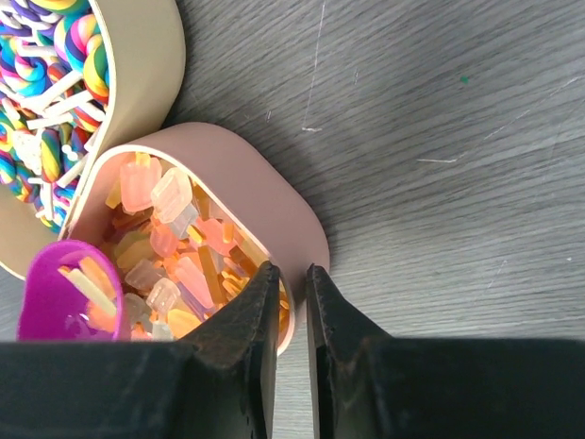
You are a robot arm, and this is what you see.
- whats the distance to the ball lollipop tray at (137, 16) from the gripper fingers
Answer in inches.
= 4.0
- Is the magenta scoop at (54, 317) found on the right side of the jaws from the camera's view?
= No.
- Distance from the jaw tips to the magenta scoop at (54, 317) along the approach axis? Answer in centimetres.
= 0.8
